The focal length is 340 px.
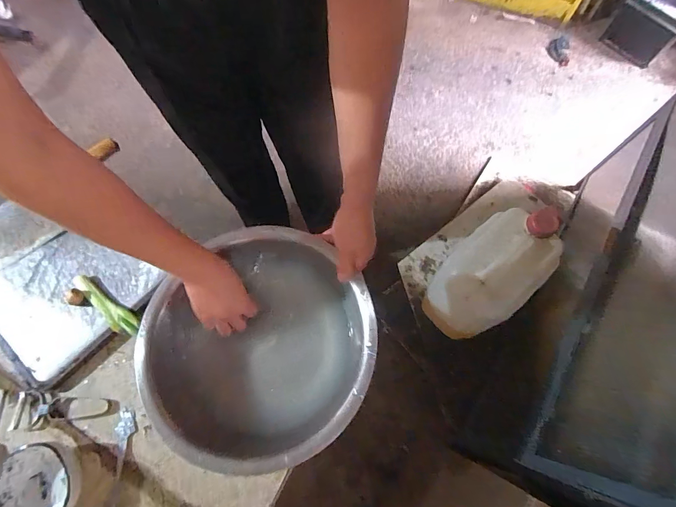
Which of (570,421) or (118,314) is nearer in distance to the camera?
(118,314)

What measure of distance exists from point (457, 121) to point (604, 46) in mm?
725

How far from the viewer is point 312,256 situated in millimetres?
538

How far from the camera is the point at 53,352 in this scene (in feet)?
1.79

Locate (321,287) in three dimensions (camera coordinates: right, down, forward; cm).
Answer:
(-2.6, 5.4, 54.2)

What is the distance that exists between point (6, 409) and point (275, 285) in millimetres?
441

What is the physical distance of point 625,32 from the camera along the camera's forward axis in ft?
4.57

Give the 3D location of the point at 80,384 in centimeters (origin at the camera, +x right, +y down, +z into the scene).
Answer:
(-40.5, 20.5, 54.1)

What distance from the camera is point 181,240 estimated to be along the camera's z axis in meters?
0.42

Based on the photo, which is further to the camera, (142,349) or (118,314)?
(118,314)

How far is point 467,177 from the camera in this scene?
1274 mm

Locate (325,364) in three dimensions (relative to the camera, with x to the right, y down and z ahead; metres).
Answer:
(-0.018, 0.168, 0.523)

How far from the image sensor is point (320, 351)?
0.53 meters

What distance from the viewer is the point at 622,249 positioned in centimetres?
72.4

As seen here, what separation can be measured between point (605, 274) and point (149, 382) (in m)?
0.82

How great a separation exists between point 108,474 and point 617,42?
2.12 m

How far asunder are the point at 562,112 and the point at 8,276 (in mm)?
1796

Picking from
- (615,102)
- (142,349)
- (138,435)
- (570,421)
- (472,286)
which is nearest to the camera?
(142,349)

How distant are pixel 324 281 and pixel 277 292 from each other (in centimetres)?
7.8

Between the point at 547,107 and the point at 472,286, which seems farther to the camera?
the point at 547,107

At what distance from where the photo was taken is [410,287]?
1093 mm

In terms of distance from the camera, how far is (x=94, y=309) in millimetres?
577

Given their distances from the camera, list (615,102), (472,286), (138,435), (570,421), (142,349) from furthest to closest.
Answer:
1. (615,102)
2. (472,286)
3. (570,421)
4. (138,435)
5. (142,349)
